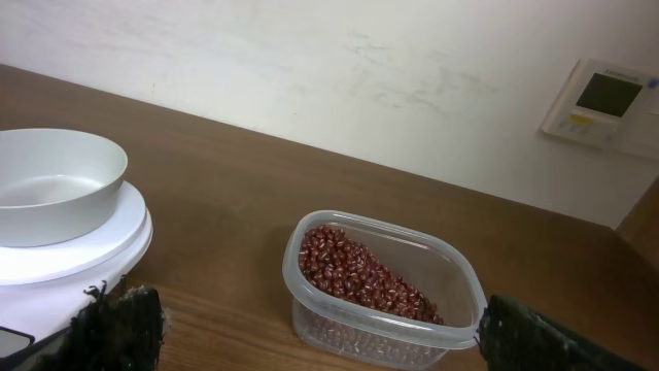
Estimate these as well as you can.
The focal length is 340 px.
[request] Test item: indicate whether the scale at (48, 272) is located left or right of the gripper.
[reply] Left.
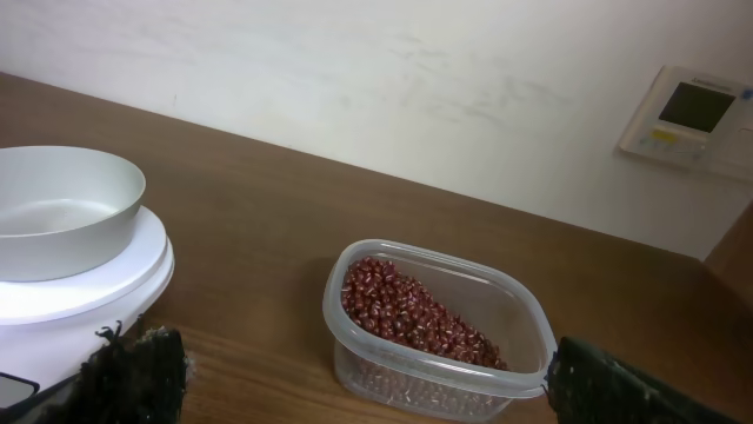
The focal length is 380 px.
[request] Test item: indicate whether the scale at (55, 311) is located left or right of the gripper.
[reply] Left.
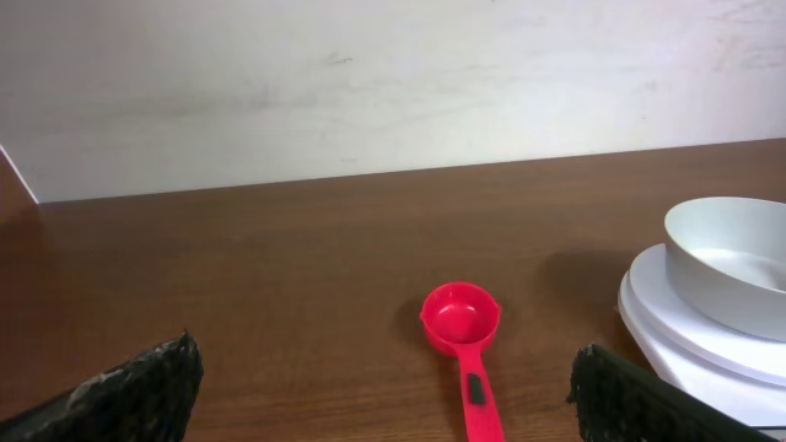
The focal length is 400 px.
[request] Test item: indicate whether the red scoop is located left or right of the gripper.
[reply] Right.
